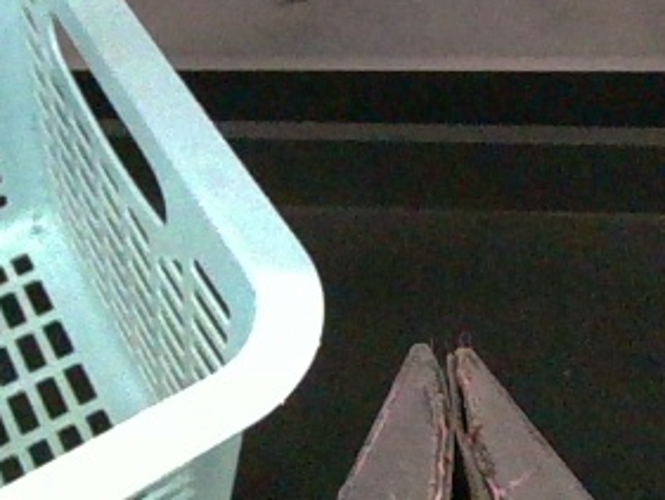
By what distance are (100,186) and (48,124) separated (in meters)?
0.088

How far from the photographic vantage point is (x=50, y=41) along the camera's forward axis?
364 mm

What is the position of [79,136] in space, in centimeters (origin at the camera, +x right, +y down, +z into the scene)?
(-9.9, -4.5, 37.0)

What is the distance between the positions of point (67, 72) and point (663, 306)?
502 millimetres

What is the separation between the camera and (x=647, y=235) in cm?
76.9

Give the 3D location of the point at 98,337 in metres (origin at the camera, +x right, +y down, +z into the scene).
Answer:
(-0.108, 0.040, 0.447)

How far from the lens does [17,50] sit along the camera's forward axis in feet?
1.384

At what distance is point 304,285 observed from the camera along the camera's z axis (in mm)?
246

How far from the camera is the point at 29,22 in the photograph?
0.394 m

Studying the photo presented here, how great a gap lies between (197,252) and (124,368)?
0.172m

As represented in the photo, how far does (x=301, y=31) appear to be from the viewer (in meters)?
1.071

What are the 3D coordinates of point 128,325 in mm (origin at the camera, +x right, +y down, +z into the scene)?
(-86, 31, 408)

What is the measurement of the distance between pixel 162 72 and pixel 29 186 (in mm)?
209

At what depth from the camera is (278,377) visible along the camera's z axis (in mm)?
230

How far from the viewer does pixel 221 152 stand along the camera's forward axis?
0.276 metres

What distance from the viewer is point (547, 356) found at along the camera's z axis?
667 mm
